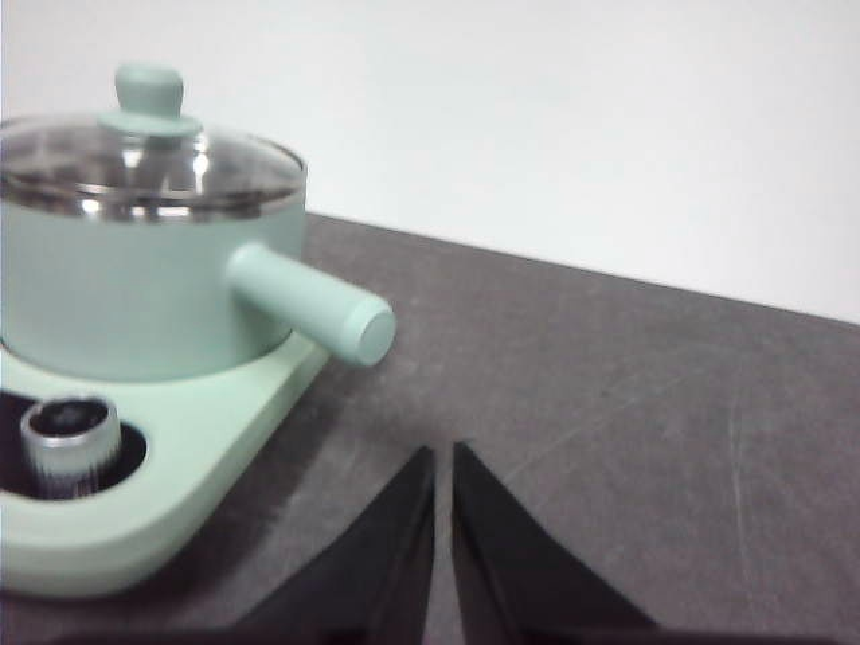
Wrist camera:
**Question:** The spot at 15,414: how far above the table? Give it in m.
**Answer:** 0.056 meters

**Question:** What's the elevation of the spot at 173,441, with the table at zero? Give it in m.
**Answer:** 0.054 meters

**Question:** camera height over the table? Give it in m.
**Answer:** 0.229 meters

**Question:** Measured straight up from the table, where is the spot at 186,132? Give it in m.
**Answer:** 0.161 meters

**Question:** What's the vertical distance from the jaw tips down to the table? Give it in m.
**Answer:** 0.150 meters

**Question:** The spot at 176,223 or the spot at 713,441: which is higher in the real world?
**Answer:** the spot at 176,223

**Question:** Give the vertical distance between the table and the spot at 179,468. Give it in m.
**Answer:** 0.054 meters

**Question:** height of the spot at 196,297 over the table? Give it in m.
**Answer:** 0.099 meters

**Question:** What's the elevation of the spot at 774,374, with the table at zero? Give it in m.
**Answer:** 0.000 meters

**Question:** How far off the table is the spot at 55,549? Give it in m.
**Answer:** 0.051 meters

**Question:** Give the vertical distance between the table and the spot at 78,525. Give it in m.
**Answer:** 0.054 meters

